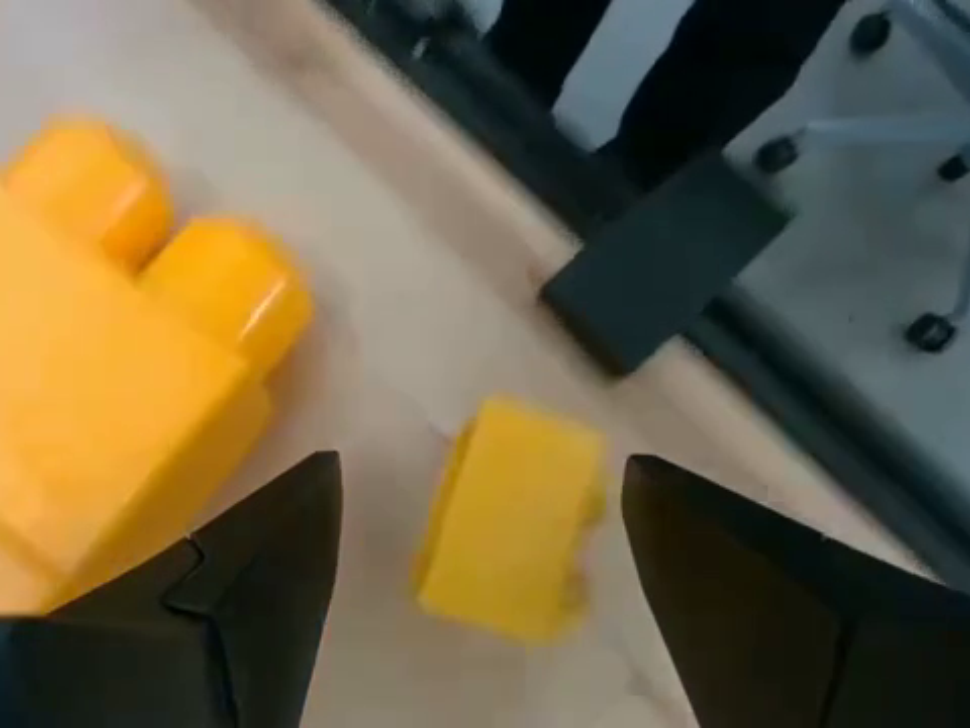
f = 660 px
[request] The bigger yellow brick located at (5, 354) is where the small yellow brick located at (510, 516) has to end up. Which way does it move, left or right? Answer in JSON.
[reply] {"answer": "left"}
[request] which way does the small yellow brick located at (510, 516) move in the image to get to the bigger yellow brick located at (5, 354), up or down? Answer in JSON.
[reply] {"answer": "up"}
